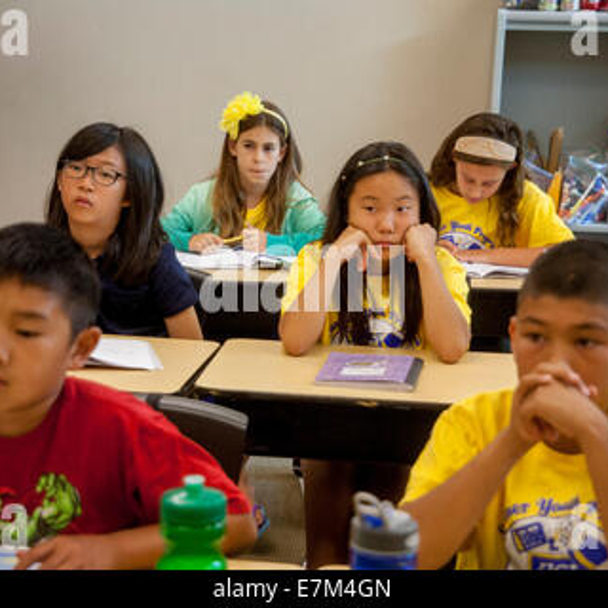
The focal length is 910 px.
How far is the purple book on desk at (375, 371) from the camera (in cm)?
193.6
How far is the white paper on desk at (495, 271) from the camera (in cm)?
300.6
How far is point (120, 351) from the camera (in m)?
2.031
